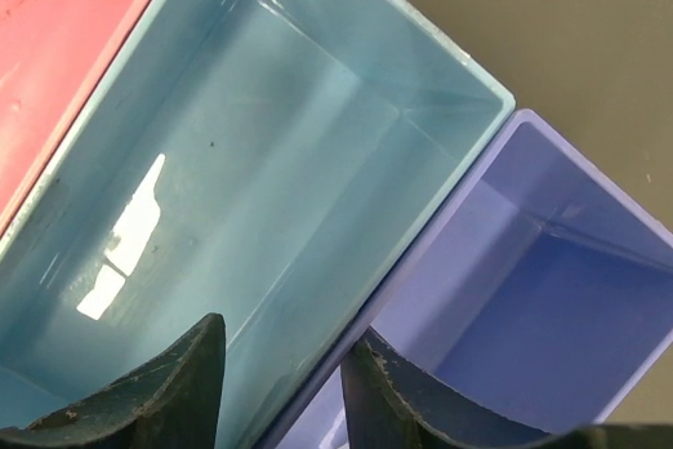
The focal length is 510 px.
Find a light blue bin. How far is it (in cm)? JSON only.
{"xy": [281, 123], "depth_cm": 16.9}
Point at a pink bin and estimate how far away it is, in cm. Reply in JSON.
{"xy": [3, 32], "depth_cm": 15.7}
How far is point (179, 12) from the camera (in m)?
0.112
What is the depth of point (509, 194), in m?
0.172
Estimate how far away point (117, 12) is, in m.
0.159
